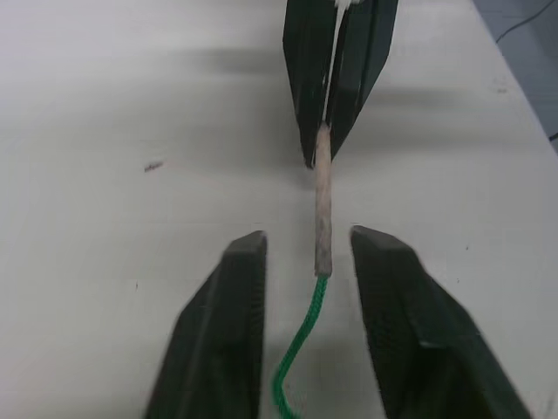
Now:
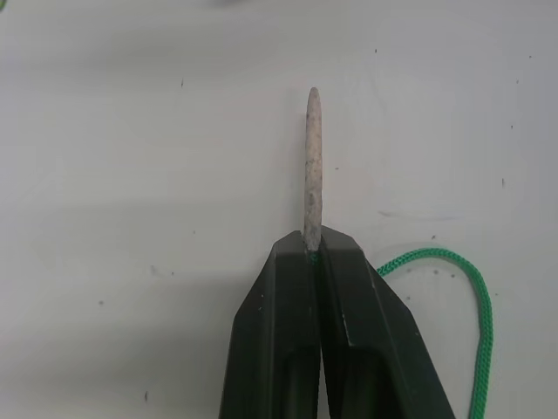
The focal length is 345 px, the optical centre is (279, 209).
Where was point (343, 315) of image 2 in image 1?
on the gripper
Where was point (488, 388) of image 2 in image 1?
out of view
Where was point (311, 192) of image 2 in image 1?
moved
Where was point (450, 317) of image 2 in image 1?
out of view
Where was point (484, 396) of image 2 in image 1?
out of view
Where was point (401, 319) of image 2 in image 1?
on the gripper
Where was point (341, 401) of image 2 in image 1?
on the gripper
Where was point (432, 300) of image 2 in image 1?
out of view
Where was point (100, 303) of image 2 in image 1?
out of view
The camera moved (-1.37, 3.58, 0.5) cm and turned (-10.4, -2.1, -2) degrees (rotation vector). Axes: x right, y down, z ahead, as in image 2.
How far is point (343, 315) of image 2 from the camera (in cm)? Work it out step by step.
Match in image 1: it moves with the camera, so can't triangulate
Depth ≈ 6.2 cm
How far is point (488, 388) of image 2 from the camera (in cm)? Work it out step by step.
Match in image 1: out of view, so can't triangulate
Depth ≈ 9.1 cm
